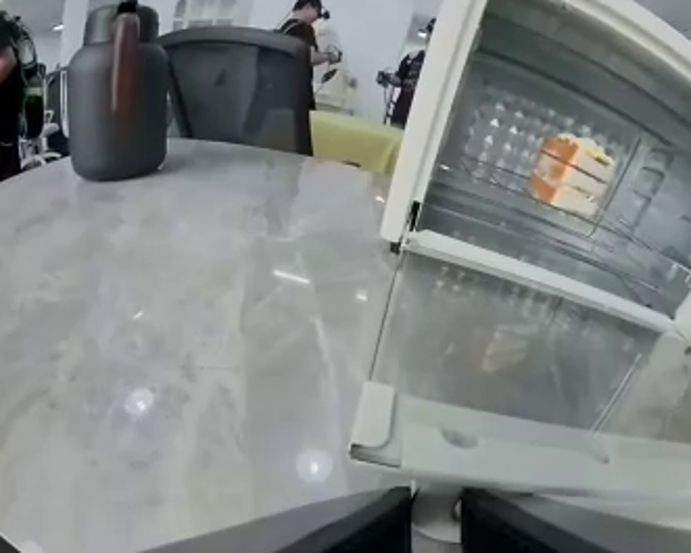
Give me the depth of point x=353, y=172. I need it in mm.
~607 mm
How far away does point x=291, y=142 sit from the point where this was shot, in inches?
~33.5 in
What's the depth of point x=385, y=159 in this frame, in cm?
~137.9 cm
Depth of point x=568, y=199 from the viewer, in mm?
~246 mm
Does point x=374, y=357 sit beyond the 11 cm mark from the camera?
Yep
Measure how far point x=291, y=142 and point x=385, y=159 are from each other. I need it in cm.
~63.4 cm
